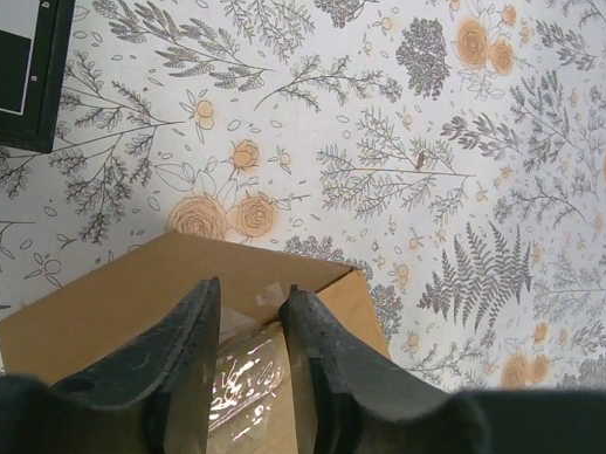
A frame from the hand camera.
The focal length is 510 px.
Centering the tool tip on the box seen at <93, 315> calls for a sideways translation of 7 cm left.
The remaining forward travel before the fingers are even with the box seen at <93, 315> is 3 cm.
